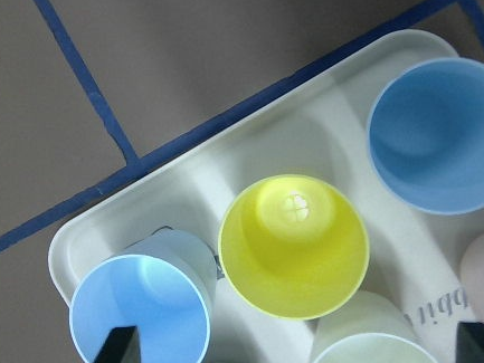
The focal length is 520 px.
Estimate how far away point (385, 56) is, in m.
0.32
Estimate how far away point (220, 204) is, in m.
0.35
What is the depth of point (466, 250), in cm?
32.7
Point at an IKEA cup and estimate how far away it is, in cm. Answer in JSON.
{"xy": [448, 125], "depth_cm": 31.5}
